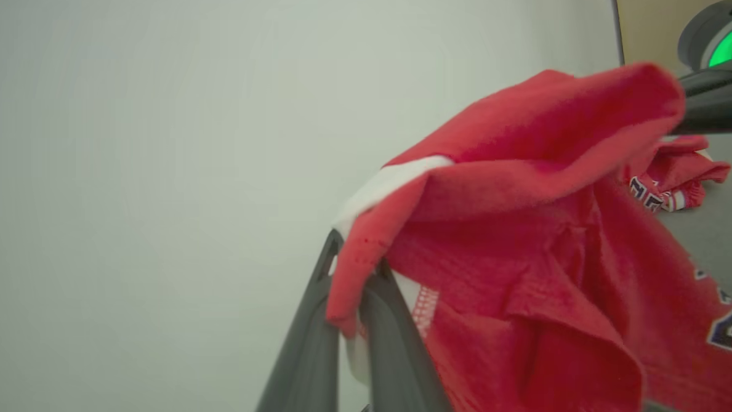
Which lies at a shorter distance from the camera: the point at x=92, y=174 or the point at x=234, y=92? Use a full sentence.
Comparing the point at x=92, y=174 and the point at x=234, y=92, the smaller distance from the camera belongs to the point at x=92, y=174.

Which of the point at x=120, y=369 or the point at x=44, y=298 is the shorter distance from the camera? Use a full sentence.
The nearer to the camera, of the point at x=120, y=369 and the point at x=44, y=298, is the point at x=44, y=298.

Estimate depth: the point at x=194, y=351. Use a full sentence.
Along the camera's viewing axis, the point at x=194, y=351 is 45.3 centimetres out.

Estimate depth: the point at x=279, y=135. Use a full sentence.
The z-distance from the camera to the point at x=279, y=135 is 50.1 centimetres.

Compute the depth of the point at x=181, y=210 in camera coordinates. Use a full sentence.
The estimated depth of the point at x=181, y=210 from the camera is 42.7 centimetres.

